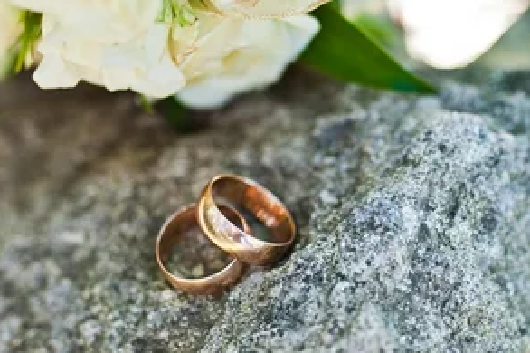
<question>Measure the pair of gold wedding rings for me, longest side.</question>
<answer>32 millimeters</answer>
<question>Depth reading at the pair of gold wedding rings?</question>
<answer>331 millimeters</answer>
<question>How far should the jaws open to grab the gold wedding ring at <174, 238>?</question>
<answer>21 millimeters</answer>
